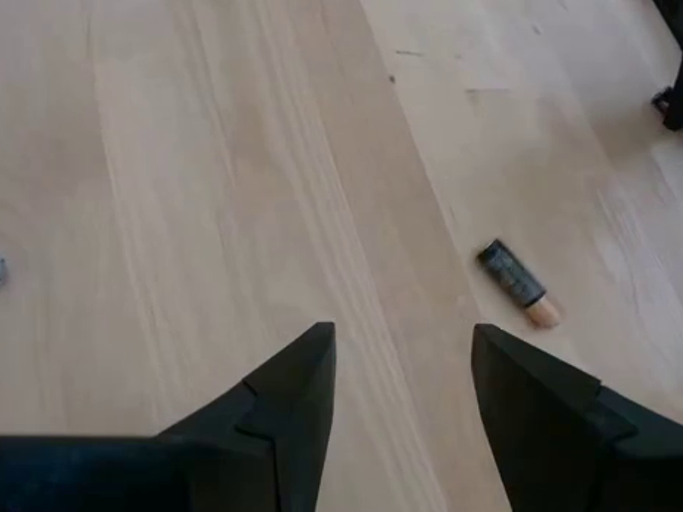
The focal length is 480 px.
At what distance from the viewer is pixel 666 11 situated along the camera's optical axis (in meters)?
0.393

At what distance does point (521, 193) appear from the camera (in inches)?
9.98

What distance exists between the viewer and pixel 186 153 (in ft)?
0.640

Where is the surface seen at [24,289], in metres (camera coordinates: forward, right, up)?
(0.157, -0.102, -0.011)

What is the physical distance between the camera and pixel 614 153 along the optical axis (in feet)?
0.973

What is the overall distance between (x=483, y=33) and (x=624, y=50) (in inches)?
5.42

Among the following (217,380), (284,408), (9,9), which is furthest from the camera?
(9,9)

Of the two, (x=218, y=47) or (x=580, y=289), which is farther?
(x=580, y=289)

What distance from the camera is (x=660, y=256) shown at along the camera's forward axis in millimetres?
275

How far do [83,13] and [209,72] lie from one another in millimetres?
55

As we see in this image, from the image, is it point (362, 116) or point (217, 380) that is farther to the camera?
point (362, 116)

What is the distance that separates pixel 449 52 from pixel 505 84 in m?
0.040

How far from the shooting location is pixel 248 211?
0.195 metres

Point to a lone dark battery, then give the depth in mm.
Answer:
(515, 283), 222 mm

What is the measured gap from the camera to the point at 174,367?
0.163 m

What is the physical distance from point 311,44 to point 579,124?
17.6 centimetres

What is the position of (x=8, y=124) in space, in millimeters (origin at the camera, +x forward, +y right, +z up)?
(175, -120, 48)

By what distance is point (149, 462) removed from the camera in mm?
35
